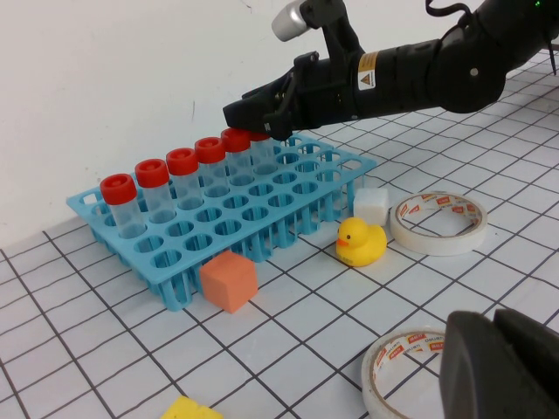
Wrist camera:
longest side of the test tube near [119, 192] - 5.7 centimeters
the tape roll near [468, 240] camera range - 48.9 centimeters
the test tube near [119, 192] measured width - 2.3 centimeters
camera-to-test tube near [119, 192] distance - 44.9 centimeters
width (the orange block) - 5.2 centimeters
